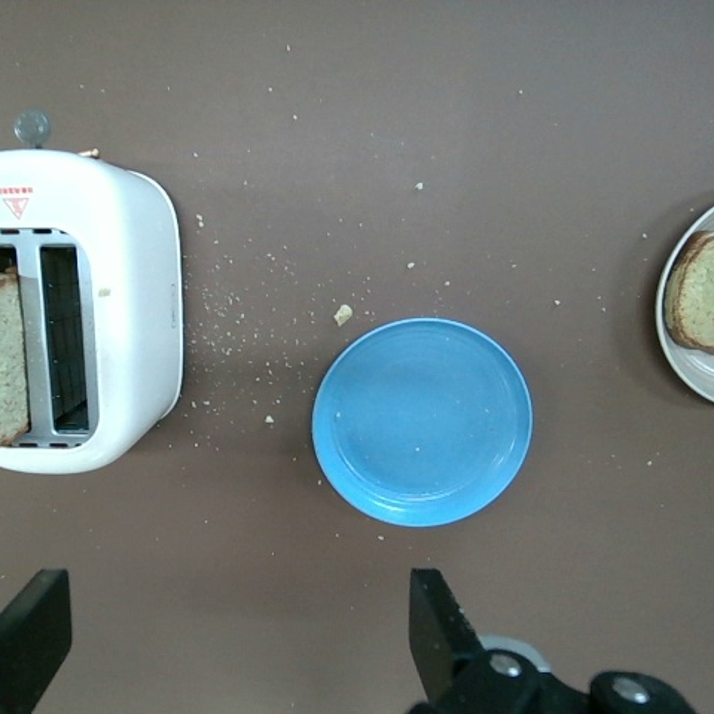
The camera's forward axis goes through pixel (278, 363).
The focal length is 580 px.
- Please provide the x, y, z coordinates, in mm, of the white toaster in a frame centered at the closed fingertips of the gripper and aligned with the camera (x right, y up, z backward).
= (-113, 148, -204)
